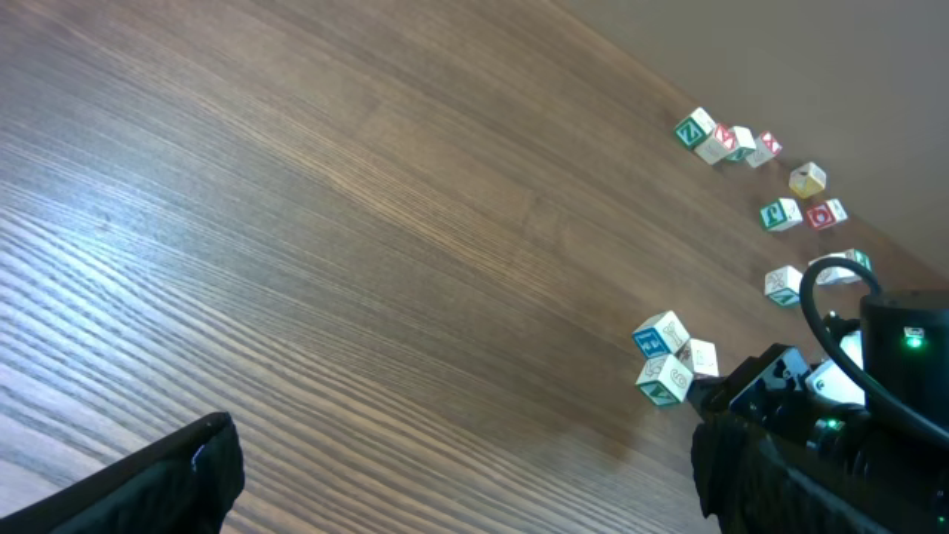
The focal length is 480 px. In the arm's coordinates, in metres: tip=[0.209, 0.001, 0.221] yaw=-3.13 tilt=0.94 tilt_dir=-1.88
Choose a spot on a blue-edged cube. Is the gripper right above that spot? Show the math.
Blue-edged cube: at (663, 380)
Where the gripper would land: (321, 464)
Gap right in the picture ≈ 0.257 m
Gap up in the picture ≈ 0.067 m
Picture right, in the arm's axes = (cos(yaw), sin(yaw)) = (cos(-3.13), sin(-3.13)) = (-1.000, -0.012)
Picture up, in the arm's axes = (-sin(yaw), cos(yaw)) = (0.012, -1.000)
Move = gap right × picture right + gap up × picture up = 0.257 × (-1.000, -0.012) + 0.067 × (0.012, -1.000) = (-0.256, -0.070) m
New position = tip + move = (0.209, 0.001) + (-0.256, -0.070) = (-0.047, -0.069) m
Length of the move = √((-0.256)² + (-0.070)²) = 0.265 m
Lined up (within 0.02 m)? 0.265 ≥ 0.02, so no
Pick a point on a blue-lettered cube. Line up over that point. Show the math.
Blue-lettered cube: at (660, 335)
Where the gripper would land: (321, 464)
Gap right in the picture ≈ 0.259 m
Gap up in the picture ≈ 0.104 m
Picture right, in the arm's axes = (cos(yaw), sin(yaw)) = (cos(-3.13), sin(-3.13)) = (-1.000, -0.012)
Picture up, in the arm's axes = (-sin(yaw), cos(yaw)) = (0.012, -1.000)
Move = gap right × picture right + gap up × picture up = 0.259 × (-1.000, -0.012) + 0.104 × (0.012, -1.000) = (-0.258, -0.107) m
New position = tip + move = (0.209, 0.001) + (-0.258, -0.107) = (-0.049, -0.106) m
Length of the move = √((-0.258)² + (-0.107)²) = 0.279 m
Lined up to begin with (within 0.02 m)? 0.279 ≥ 0.02, so no
